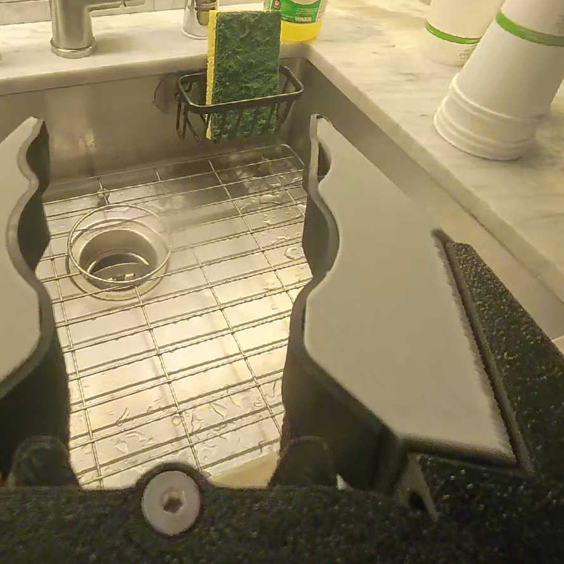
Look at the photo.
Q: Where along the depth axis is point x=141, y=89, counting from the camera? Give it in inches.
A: Point x=141, y=89 sits about 21.6 in away.
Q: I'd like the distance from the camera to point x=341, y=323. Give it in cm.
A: Approximately 8.2 cm.
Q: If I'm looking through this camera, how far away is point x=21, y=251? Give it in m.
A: The camera is 0.083 m from point x=21, y=251.
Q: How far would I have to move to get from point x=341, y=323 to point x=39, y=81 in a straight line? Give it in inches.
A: roughly 20.6 in
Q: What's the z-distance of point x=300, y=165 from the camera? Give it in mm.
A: About 717 mm from the camera.
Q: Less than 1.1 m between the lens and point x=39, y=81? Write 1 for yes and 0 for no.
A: 1
